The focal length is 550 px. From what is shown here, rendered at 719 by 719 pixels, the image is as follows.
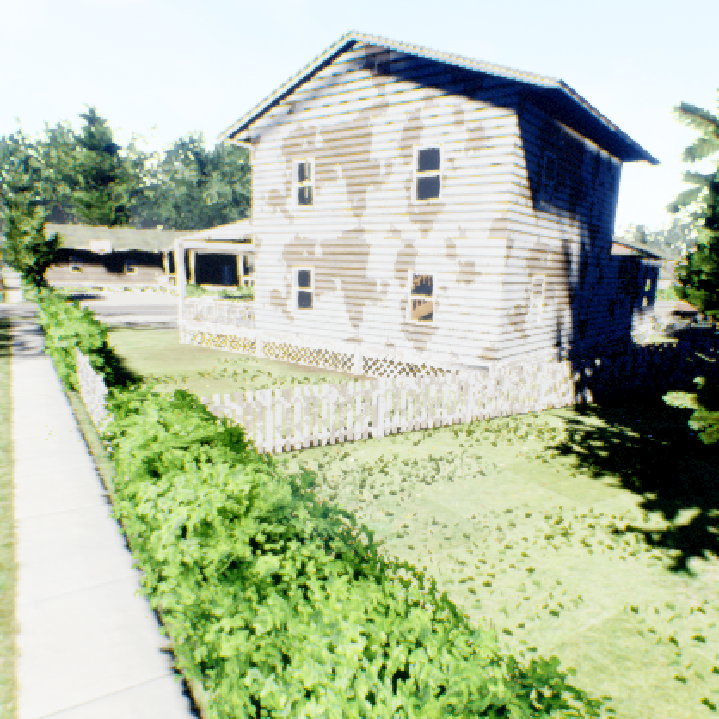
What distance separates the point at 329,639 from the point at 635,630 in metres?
4.42

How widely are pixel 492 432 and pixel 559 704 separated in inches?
395

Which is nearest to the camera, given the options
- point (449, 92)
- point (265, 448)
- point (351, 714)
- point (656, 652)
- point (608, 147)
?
point (351, 714)

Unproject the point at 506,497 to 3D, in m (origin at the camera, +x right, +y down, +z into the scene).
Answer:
(2.40, 2.26, 8.65)

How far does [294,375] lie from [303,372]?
67 centimetres

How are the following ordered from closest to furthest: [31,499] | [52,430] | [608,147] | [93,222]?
[31,499]
[52,430]
[608,147]
[93,222]

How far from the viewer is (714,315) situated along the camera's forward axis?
29216 mm

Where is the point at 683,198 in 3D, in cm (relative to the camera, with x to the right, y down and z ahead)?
(434, -212, 732)

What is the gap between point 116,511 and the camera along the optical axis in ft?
24.2

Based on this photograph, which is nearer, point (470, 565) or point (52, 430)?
point (470, 565)

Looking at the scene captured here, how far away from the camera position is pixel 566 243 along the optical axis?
18578 millimetres

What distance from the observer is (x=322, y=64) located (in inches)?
699

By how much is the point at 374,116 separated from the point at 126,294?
157ft

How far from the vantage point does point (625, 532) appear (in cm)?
750

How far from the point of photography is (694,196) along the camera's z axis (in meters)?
7.24

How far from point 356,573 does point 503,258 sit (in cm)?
1266

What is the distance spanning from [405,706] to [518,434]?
10.6 metres

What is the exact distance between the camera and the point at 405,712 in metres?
2.27

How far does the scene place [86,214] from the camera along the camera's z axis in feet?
223

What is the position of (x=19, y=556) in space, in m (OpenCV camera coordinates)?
(-3.99, 2.34, 6.53)

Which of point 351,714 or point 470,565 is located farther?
point 470,565

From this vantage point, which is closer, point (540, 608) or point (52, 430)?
point (540, 608)

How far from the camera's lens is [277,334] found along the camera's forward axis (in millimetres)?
20909
